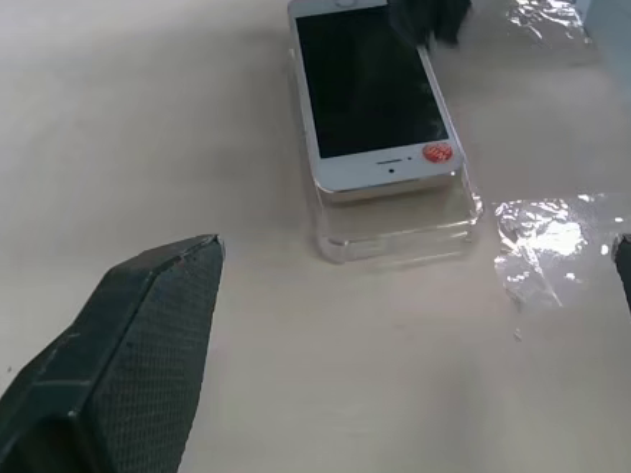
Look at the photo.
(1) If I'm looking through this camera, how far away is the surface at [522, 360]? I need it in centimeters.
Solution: 16.1
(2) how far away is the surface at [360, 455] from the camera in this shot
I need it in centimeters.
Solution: 14.9
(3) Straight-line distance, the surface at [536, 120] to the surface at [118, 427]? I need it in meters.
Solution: 0.205
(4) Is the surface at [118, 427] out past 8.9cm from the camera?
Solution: No
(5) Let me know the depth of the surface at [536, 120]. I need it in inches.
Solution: 8.8
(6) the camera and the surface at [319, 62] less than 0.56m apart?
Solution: Yes
